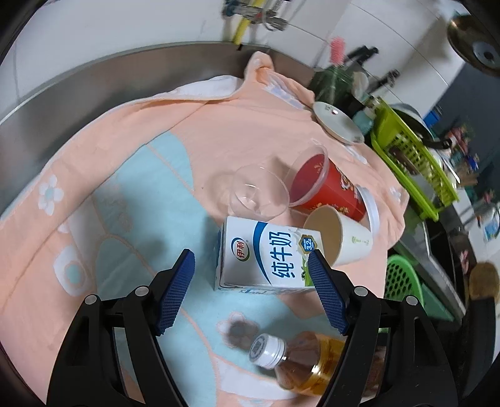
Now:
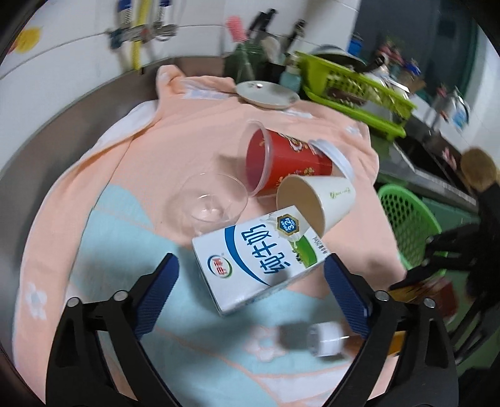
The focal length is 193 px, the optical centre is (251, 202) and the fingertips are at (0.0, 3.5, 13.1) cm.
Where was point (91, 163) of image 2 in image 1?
[161, 105]
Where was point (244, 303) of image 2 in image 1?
[241, 288]
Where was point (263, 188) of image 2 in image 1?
[301, 204]
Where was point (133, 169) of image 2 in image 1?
[196, 130]
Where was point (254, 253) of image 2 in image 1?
[272, 253]
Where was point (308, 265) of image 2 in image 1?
[307, 285]
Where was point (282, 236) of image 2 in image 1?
[299, 251]
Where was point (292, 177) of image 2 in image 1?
[329, 208]
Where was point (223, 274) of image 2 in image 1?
[240, 257]
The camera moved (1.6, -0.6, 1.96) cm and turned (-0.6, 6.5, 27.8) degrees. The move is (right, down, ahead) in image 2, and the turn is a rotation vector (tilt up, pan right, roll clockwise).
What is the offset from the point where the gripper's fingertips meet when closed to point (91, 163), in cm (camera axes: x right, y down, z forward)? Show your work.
In image 1: (161, 105)
Lens distortion: too large to triangulate
Estimated depth ≈ 20.5 cm
Right of the camera ≈ -23.5 cm
Down from the camera ≈ -5.6 cm
From the fingertips = (right, down, depth) - fingertips = (-23.5, -5.6, 20.5) - (0.0, 3.5, 13.1) = (-23.5, -9.1, 7.4) cm
Would closing now pinch that exact spot? no
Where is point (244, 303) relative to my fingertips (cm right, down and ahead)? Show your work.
In image 1: (241, 288)
Lens distortion: too large to triangulate
Estimated depth ≈ 13.4 cm
Right of the camera ≈ -0.6 cm
Down from the camera ≈ 7.8 cm
From the fingertips = (right, down, depth) - fingertips = (-0.6, 7.8, 13.4) - (0.0, 3.5, 13.1) = (-0.6, 4.3, 0.3) cm
Would closing now pinch that exact spot? no
